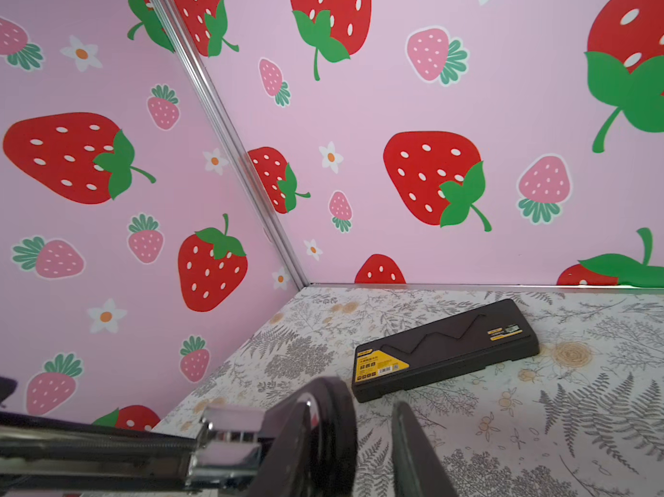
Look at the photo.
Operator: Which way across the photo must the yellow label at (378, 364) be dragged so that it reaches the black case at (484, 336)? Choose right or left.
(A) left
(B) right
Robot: B
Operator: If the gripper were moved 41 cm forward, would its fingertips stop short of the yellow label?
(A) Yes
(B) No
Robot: B
